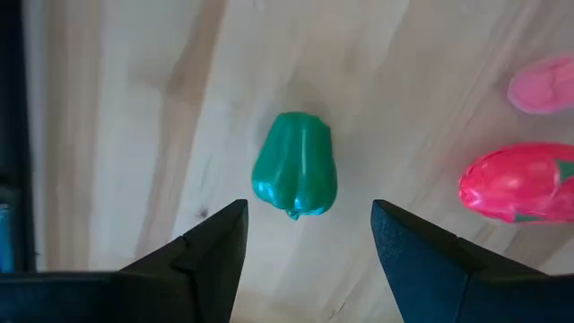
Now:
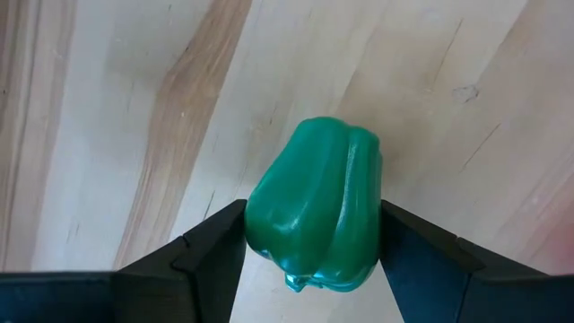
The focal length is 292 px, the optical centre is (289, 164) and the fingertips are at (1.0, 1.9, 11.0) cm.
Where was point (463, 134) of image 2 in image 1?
[374, 101]
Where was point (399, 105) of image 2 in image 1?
[328, 85]
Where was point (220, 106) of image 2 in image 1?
[206, 98]
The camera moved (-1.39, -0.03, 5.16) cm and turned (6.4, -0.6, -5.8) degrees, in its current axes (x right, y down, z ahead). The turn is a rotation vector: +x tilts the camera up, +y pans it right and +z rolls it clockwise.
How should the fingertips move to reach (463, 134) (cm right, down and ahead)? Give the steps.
Same point in image 1: (374, 101)
Lens distortion: small
With the camera's turn undone = (374, 101) rotated by (-6.4, 0.6, 5.8) degrees = (380, 143)
Disparity in x = 380 - 463 = -83 px
Pixels from centre = 380 - 289 = 91 px
Depth = (focal length × move right - pixels from centre × move ahead) / disparity = (292 × (-1.39) - 91 × 5.16) / (-83) = (-405.88 - 469.56) / (-83) = -875.44 / (-83) = 10.5 cm
Right of the camera = (x - centre x) × depth / focal length = (463 - 289) × 10.5 / 292 = 6.3 cm
Down from the camera = (y - centre y) × depth / focal length = (134 - 164) × 10.5 / 292 = -1.1 cm
From the fingertips = (right, down, depth) - fingertips = (6.3, -1.1, 10.5) - (1.0, 1.9, 11.0) = (5.3, -3.0, -0.5) cm
Would closing now pinch that exact spot? no
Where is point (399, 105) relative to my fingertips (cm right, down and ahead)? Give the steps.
Same point in image 1: (328, 85)
Lens distortion: small
With the camera's turn undone = (328, 85) rotated by (-6.4, 0.6, 5.8) degrees = (336, 123)
Disparity in x = 336 - 399 = -63 px
Pixels from centre = 336 - 289 = 47 px
Depth = (focal length × move right - pixels from centre × move ahead) / disparity = (292 × (-1.39) - 47 × 5.16) / (-63) = (-405.88 - 242.52) / (-63) = -648.4 / (-63) = 10.3 cm
Right of the camera = (x - centre x) × depth / focal length = (399 - 289) × 10.3 / 292 = 3.9 cm
Down from the camera = (y - centre y) × depth / focal length = (105 - 164) × 10.3 / 292 = -2.1 cm
From the fingertips = (right, down, depth) - fingertips = (3.9, -2.1, 10.3) - (1.0, 1.9, 11.0) = (2.9, -4.0, -0.7) cm
Would closing now pinch that exact spot? no
